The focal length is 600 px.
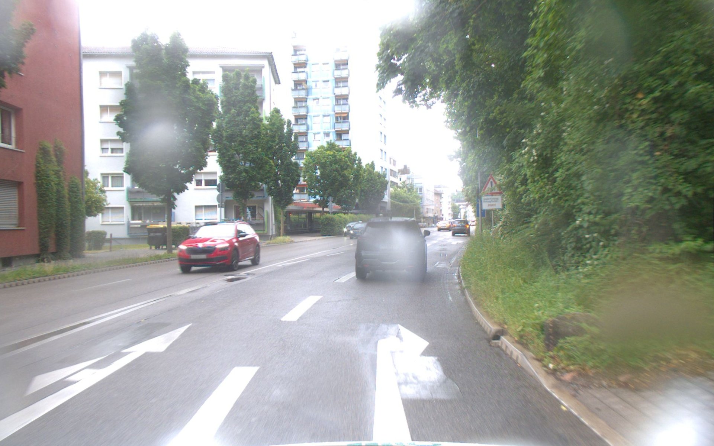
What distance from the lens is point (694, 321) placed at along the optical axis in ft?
19.1

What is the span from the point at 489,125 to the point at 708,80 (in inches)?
372

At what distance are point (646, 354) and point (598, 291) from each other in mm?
1636

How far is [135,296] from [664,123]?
33.2 ft

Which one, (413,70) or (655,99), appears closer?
(655,99)

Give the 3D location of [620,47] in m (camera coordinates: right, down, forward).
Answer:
(2.90, -1.84, 6.74)

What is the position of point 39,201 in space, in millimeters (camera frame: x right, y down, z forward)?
(-12571, -659, 23349)

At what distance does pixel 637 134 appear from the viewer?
7.20 m

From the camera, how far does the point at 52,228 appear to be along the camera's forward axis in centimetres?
2438

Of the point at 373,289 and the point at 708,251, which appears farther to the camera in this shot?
the point at 373,289

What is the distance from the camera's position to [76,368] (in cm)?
626

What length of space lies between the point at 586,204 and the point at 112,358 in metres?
6.89

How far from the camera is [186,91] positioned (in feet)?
91.4

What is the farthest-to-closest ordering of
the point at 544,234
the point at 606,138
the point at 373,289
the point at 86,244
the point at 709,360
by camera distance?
the point at 86,244
the point at 373,289
the point at 544,234
the point at 606,138
the point at 709,360

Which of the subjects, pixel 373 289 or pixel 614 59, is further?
pixel 373 289

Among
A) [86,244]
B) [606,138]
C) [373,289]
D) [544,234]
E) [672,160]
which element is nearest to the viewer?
[672,160]

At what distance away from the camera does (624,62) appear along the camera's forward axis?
23.5 ft

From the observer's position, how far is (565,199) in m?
10.2

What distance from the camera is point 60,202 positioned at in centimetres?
2500

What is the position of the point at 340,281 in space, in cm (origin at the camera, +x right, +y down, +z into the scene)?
(-54, 146, 1477)

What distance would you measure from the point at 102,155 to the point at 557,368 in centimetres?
5161

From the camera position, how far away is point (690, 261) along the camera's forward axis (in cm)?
700

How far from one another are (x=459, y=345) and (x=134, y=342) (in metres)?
4.11
